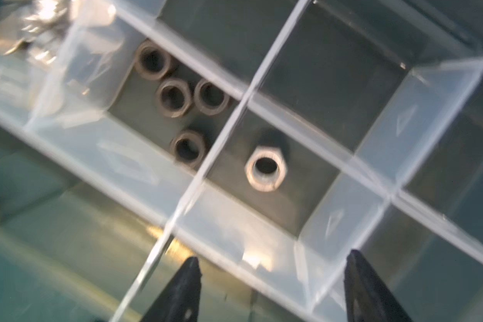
1. If the black nut at (x=155, y=63) were exchanged with the silver nut at (x=266, y=169), would the black nut at (x=155, y=63) have to travel rightward in the camera's view?
yes
2. If I tell someone standing where the camera is to look left of the silver nut at (x=266, y=169) to find the black nut at (x=155, y=63), is that correct advice?
yes
3. Picture a shutter sliding up over the image from the bottom. Which gets covered first: the silver nut at (x=266, y=169) or the black nut at (x=155, y=63)?
the silver nut
4. If detections are sorted by top-left-origin y in descending order, which comes first, the black nut at (x=155, y=63) or the silver nut at (x=266, y=169)?
the silver nut
